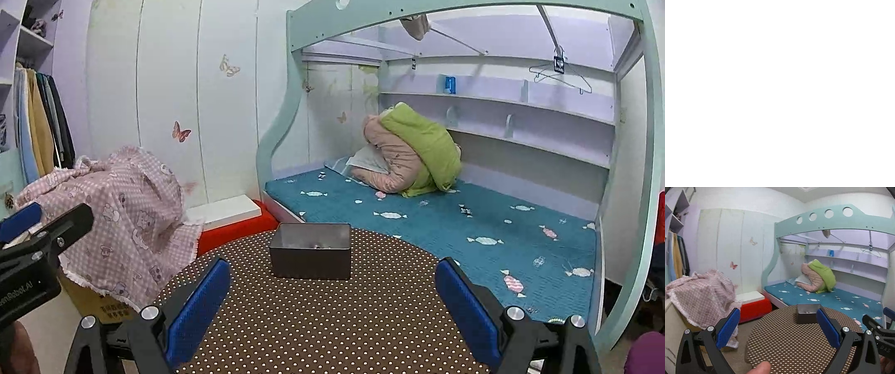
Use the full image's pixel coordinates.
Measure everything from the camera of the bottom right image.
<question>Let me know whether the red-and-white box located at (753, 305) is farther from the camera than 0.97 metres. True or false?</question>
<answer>true</answer>
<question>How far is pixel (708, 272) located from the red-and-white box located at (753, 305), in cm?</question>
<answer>around 80.0 centimetres</answer>
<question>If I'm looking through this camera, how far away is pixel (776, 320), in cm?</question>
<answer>around 47.3 centimetres</answer>
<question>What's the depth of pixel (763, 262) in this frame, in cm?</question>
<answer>around 166.6 centimetres</answer>
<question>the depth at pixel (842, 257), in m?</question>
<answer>around 1.525 metres</answer>
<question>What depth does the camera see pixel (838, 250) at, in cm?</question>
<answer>around 158.2 centimetres</answer>
